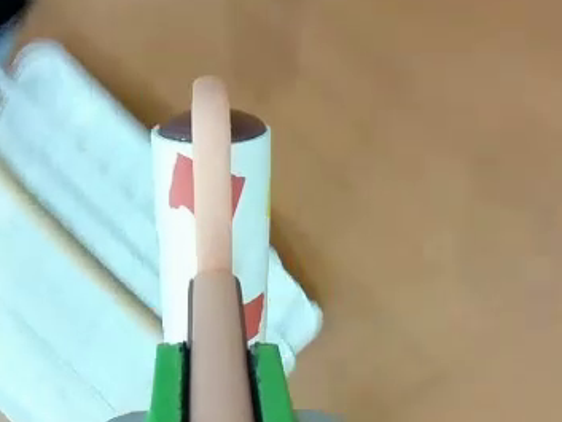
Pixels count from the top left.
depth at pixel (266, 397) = 12.2 cm
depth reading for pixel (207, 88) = 16.5 cm
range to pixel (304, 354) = 46.3 cm
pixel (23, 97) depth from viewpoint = 42.9 cm
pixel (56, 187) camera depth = 44.3 cm
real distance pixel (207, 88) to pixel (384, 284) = 28.3 cm
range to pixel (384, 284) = 41.6 cm
